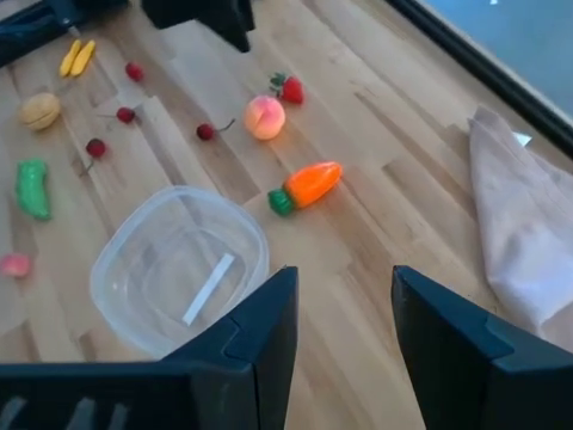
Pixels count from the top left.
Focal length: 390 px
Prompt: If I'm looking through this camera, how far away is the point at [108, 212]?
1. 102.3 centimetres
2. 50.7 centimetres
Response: 2. 50.7 centimetres

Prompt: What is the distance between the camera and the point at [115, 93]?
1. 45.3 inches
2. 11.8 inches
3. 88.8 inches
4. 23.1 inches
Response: 4. 23.1 inches

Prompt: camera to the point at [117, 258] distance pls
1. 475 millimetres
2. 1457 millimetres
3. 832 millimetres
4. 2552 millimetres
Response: 1. 475 millimetres

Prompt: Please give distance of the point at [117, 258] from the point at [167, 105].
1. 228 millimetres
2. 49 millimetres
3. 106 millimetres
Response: 1. 228 millimetres

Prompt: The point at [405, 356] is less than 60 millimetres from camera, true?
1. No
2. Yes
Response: 1. No

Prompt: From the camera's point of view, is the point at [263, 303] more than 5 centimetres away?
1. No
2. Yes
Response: 2. Yes

